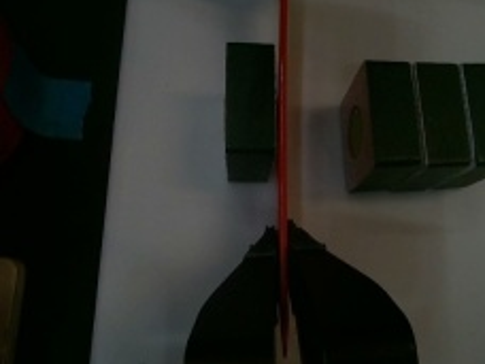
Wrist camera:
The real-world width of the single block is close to 1.9 centimetres.
